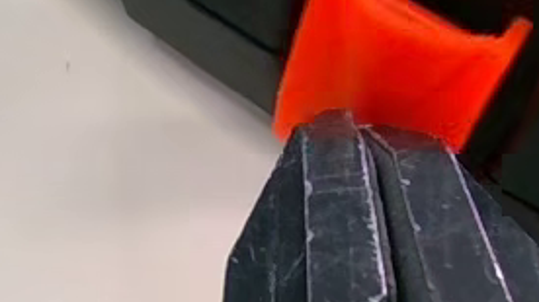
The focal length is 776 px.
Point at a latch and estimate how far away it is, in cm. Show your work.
Location: (397, 51)
Endpoints: (299, 24), (479, 118)
Size in the image = √((479 - 299)² + (118 - 24)²) = 203 px
Physical size ≈ 3.0 cm
Distance = focal length × physical size / size in the image = 776 × 3.0 / 203 = 11.5 cm
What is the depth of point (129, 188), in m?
0.164
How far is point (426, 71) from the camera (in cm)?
10.8
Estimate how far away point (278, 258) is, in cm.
7.1
